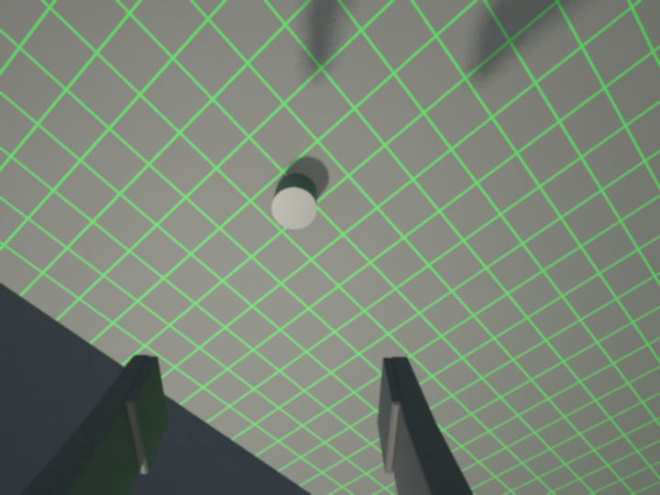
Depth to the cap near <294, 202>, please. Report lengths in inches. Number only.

8.1

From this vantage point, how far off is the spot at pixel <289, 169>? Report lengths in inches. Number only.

8.7

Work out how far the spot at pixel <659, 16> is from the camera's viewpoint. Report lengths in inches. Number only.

7.5

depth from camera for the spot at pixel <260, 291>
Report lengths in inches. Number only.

10.0

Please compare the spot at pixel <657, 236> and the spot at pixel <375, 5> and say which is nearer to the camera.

spot at pixel <375, 5>

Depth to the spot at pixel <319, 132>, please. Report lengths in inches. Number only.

8.3

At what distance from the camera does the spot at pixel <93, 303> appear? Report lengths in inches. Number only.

10.0

